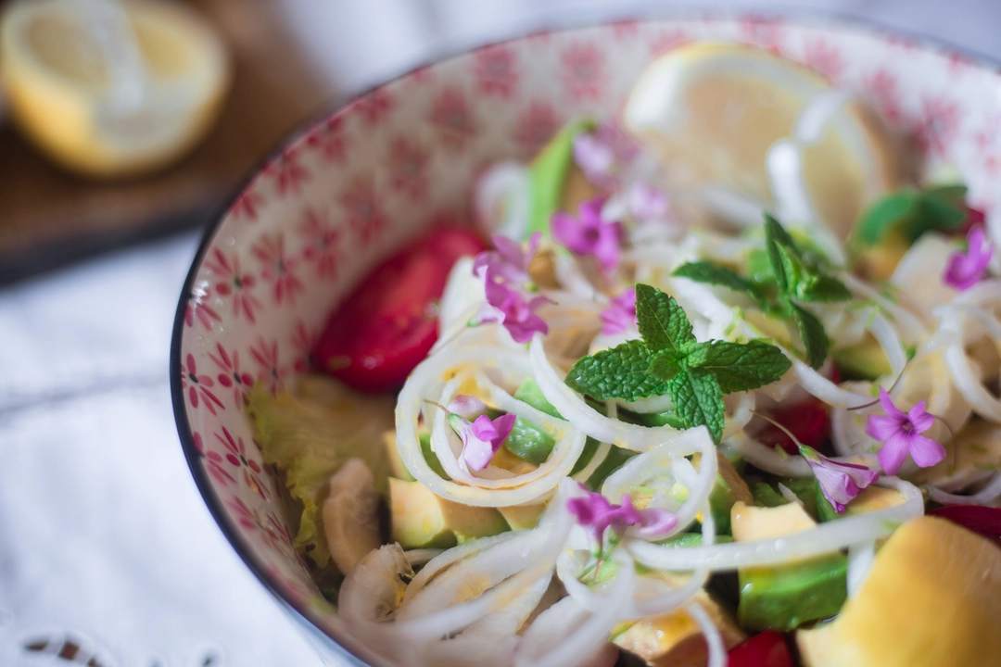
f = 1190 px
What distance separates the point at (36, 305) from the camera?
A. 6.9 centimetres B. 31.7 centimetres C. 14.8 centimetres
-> B
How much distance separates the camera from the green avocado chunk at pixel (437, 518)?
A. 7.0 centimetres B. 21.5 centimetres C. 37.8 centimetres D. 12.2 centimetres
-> B
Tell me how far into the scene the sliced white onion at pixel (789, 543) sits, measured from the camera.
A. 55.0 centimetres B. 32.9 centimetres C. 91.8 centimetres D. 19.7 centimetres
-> D
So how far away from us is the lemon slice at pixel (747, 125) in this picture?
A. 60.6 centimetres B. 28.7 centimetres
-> B
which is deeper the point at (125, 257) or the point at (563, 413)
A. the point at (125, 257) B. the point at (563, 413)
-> A
